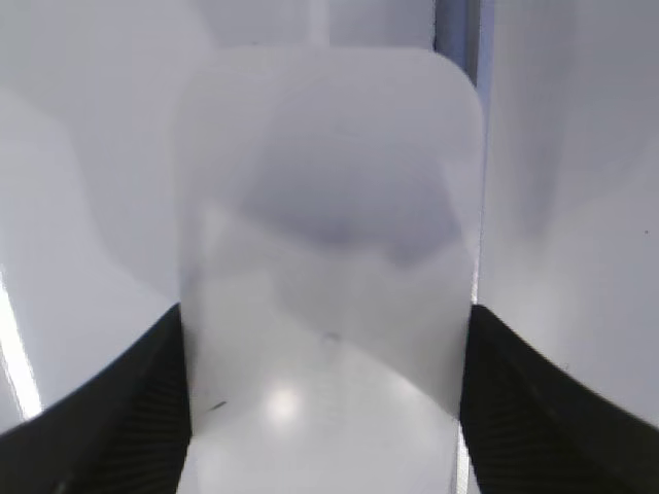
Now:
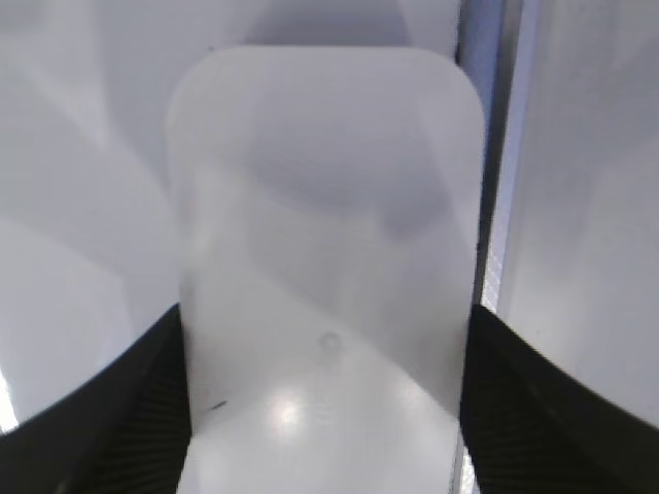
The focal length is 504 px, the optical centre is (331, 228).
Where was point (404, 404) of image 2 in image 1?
moved
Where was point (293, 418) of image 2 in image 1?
moved
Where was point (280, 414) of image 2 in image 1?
moved
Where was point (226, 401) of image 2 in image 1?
moved
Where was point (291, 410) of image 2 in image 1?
moved
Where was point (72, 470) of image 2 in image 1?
on the gripper
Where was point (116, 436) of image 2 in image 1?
on the gripper
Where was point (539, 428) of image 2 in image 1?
on the gripper
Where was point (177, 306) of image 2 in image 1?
on the gripper
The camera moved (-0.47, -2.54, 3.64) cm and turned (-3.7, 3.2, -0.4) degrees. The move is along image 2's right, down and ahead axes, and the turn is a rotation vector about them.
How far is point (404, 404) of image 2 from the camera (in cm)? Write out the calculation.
Same point in image 1: it moved, so can't triangulate
Estimated depth: about 11.3 cm
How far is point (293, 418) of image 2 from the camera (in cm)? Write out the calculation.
Same point in image 1: it moved, so can't triangulate
Estimated depth: about 11.3 cm
